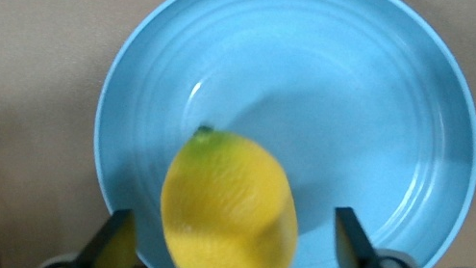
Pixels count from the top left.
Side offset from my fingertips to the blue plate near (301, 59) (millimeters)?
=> Right 34 mm
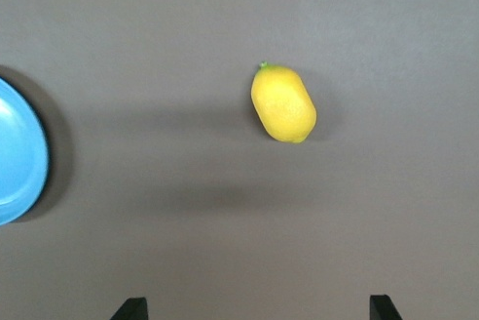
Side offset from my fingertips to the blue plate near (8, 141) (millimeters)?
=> Left 322 mm
